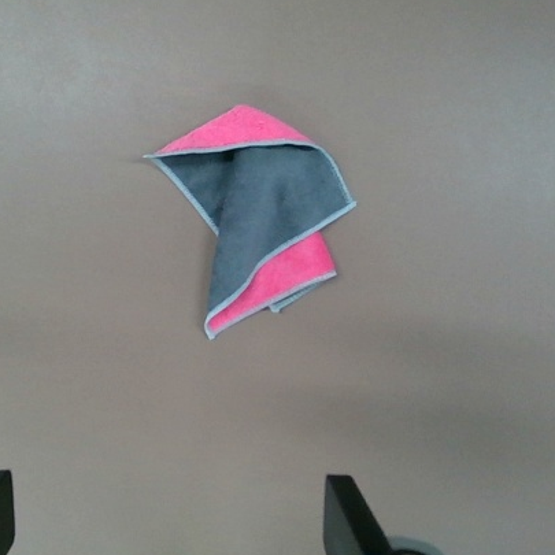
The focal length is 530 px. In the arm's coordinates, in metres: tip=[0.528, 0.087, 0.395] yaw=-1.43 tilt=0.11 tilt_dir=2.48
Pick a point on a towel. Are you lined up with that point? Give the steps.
Towel: at (265, 187)
Going straight down, the gripper lands at: (224, 277)
Offset right in the picture ≈ 0.040 m
Offset up in the picture ≈ 0.089 m
Picture right, in the arm's axes = (cos(yaw), sin(yaw)) = (cos(-1.43), sin(-1.43)) = (0.140, -0.990)
Picture up, in the arm's axes = (-sin(yaw), cos(yaw)) = (0.990, 0.140)
Move = offset right × picture right + offset up × picture up = 0.040 × (0.140, -0.990) + 0.089 × (0.990, 0.140) = (0.094, -0.027) m
Goal = tip + move = (0.528, 0.087) + (0.094, -0.027) = (0.622, 0.060) m
Distance to move = √(0.094² + (-0.027)²) = 0.098 m
Lined up (within 0.02 m)? 0.098 ≥ 0.02, so no
